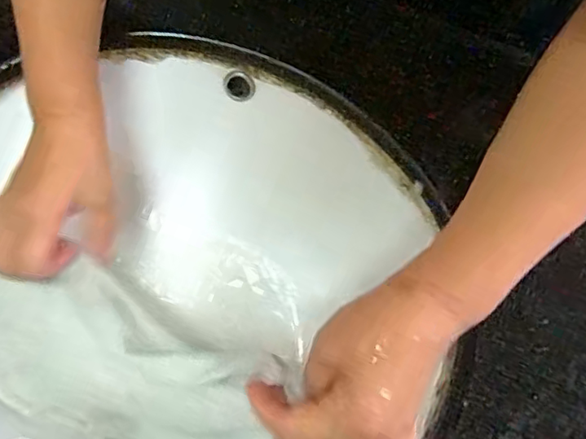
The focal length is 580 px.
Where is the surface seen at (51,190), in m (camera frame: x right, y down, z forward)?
(-0.172, -0.021, 0.393)

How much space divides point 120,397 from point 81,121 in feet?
0.715

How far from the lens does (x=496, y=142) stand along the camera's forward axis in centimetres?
34.6

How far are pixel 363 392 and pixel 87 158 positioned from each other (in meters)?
0.245

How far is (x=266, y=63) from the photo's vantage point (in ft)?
1.580

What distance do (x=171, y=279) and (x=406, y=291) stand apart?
0.268 meters

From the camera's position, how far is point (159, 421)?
0.434 m

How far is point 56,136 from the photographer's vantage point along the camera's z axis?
39.5 cm

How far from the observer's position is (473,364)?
0.397 m

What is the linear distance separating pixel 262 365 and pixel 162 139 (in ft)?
0.882

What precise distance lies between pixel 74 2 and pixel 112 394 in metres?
0.298

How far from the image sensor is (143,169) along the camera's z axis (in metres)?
0.534

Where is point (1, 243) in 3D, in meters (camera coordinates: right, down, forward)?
(-0.207, 0.017, 0.391)

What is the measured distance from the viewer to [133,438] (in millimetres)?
469

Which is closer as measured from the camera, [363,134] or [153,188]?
[363,134]

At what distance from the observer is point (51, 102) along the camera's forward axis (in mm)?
394

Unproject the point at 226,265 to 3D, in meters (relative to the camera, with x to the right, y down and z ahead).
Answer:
(-0.065, 0.041, 0.535)

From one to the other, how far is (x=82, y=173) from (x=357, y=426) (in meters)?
0.249

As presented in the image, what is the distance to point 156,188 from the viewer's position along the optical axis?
53.7 cm
